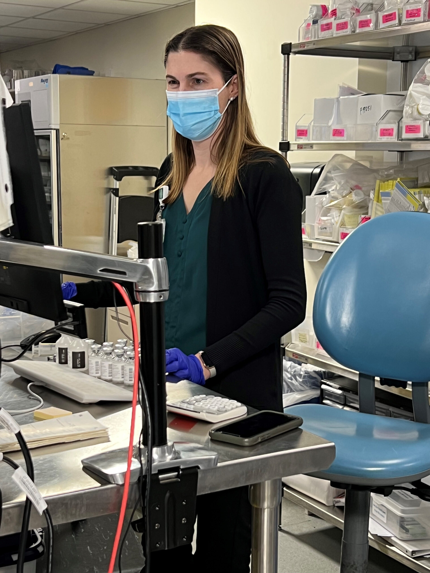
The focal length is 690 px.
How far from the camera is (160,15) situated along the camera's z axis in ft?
16.6

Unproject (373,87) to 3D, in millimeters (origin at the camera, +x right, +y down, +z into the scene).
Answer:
(648, -812, 2814)

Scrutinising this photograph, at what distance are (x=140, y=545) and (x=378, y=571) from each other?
46.7 inches

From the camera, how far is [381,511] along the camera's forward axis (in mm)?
2301

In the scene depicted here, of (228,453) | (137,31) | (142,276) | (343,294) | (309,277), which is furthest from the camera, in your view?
(137,31)

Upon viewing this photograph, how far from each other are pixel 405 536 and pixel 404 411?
397mm

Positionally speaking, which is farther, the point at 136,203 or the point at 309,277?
the point at 136,203

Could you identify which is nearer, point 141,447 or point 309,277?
point 141,447

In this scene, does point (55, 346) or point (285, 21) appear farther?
point (285, 21)

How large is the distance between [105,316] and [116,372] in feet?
11.1

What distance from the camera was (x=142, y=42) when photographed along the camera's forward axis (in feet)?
17.5

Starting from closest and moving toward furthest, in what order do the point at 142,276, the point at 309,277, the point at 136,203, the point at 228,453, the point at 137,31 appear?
the point at 142,276 → the point at 228,453 → the point at 309,277 → the point at 136,203 → the point at 137,31

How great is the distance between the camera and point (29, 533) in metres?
1.30

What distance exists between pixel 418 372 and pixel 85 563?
2.94 feet

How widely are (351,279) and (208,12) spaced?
2538 millimetres

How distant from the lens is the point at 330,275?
6.08 ft

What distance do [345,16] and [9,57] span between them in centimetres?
600

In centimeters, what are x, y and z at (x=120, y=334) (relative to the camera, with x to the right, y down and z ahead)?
(-61, 31, 443)

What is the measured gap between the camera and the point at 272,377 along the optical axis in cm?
156

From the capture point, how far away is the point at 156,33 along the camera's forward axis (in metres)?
5.16

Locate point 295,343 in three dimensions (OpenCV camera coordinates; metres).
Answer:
(0.31, 0.22, 2.68)

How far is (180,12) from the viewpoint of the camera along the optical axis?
4848 millimetres

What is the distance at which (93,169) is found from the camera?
4.46m
